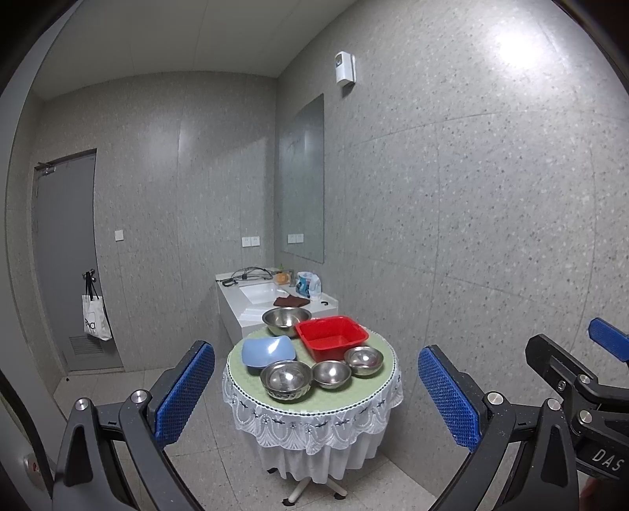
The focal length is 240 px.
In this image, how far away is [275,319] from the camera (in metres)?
0.984

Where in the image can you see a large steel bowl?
[286, 320]

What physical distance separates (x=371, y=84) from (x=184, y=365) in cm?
132.2

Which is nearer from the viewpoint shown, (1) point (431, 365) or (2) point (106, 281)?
(1) point (431, 365)

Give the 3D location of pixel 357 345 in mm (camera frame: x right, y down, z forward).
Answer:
(139, 239, 754)

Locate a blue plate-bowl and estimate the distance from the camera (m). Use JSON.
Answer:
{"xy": [267, 351], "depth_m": 0.733}

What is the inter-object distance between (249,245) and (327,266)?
3.211 ft

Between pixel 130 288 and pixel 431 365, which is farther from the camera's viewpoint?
pixel 130 288

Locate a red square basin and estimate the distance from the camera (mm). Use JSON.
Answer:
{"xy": [331, 337], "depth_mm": 929}

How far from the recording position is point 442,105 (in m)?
0.645

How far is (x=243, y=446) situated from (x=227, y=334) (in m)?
1.188

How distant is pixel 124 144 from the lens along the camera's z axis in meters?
1.395

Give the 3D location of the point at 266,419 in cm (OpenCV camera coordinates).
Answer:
(-12.8, 39.5, 55.3)

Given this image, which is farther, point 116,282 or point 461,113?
point 116,282

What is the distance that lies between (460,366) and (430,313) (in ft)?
0.817

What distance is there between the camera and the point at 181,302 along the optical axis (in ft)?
6.362

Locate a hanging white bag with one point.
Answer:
(96,322)

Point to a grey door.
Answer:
(65, 255)

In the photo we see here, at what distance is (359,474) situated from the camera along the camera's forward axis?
1.010 m

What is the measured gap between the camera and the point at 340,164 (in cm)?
125.6

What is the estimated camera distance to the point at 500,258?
59.0 cm

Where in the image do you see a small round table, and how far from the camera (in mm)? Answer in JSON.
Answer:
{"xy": [354, 405], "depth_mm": 559}

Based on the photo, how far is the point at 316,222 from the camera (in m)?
1.561
